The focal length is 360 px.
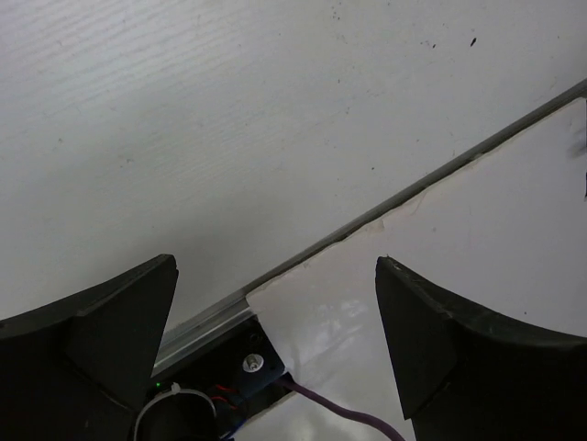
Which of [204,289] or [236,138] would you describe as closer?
[236,138]

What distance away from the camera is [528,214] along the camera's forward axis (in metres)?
0.40

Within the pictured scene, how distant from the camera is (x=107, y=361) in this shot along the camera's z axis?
0.304 feet

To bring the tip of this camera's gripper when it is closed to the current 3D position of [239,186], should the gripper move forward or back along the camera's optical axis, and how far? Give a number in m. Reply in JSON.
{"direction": "forward", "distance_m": 0.128}

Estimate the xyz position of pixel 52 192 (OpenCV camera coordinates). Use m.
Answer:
(-0.153, -0.021, 0.234)

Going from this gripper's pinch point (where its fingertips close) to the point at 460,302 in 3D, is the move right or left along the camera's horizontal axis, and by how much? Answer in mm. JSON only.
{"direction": "right", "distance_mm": 52}

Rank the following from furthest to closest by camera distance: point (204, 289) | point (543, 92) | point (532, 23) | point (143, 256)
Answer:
point (543, 92) → point (532, 23) → point (204, 289) → point (143, 256)

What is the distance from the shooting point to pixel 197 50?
0.24 meters

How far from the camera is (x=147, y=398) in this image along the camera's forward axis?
29.1cm

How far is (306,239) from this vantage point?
0.31 m

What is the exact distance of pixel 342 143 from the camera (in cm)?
29.8

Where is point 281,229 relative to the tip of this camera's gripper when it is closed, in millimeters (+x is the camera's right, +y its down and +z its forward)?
(1, -12, 151)

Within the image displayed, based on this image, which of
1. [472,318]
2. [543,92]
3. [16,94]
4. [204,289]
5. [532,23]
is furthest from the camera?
[543,92]

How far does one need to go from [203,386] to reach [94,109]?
236mm

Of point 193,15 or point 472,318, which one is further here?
point 193,15

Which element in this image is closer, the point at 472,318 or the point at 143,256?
the point at 472,318

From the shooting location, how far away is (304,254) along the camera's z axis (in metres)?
0.32

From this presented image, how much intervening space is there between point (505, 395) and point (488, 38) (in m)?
0.35

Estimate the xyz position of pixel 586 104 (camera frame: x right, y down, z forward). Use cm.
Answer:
(32.0, -12.7, 38.0)

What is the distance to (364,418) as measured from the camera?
0.926ft

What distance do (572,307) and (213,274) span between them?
49.9 centimetres

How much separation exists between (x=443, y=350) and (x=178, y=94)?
8.89 inches

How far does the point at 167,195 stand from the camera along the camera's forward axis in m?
0.26

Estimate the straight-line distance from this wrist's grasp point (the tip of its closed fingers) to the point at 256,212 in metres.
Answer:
0.14

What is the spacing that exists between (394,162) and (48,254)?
28.2 centimetres

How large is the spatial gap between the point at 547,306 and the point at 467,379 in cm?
49.9

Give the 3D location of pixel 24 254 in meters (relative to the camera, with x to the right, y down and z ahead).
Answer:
(-0.176, 0.021, 0.239)
